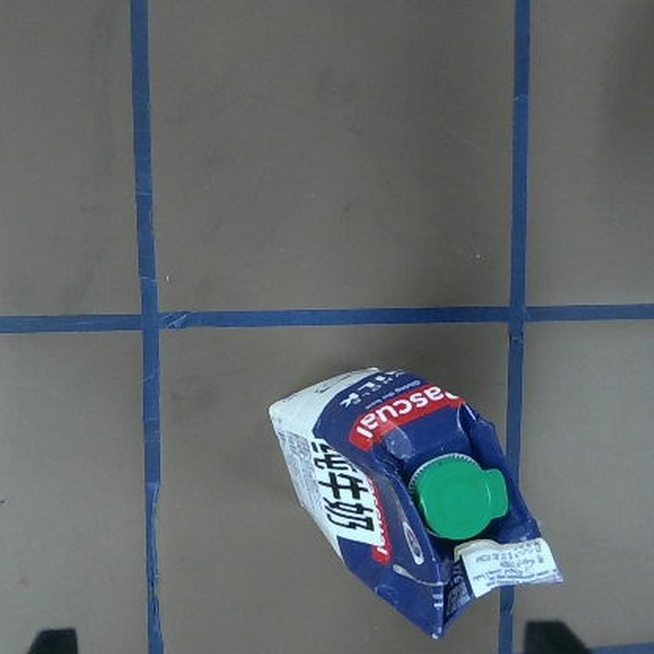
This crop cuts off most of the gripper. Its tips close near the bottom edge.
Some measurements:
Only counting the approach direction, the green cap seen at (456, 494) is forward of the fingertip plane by 12.5 centimetres.
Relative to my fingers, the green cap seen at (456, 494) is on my right.
